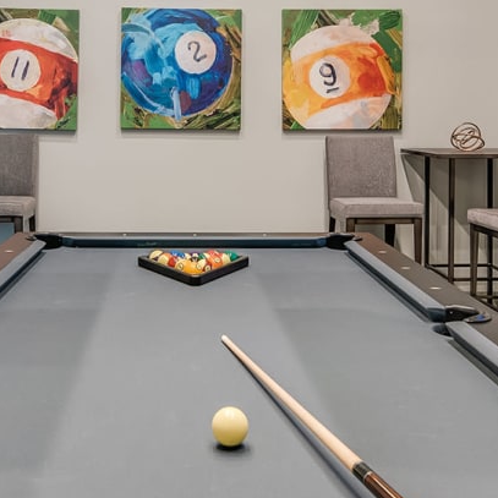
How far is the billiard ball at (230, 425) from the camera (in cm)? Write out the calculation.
Edges: (230, 405), (230, 449)
Physical span ≈ 6.3 cm
Span in the image = 449 − 405 = 44 px
Focal length ≈ 770 px
Depth = focal length × physical span ÷ span in the image = 770 × 6.3 ÷ 44 = 110.2 cm
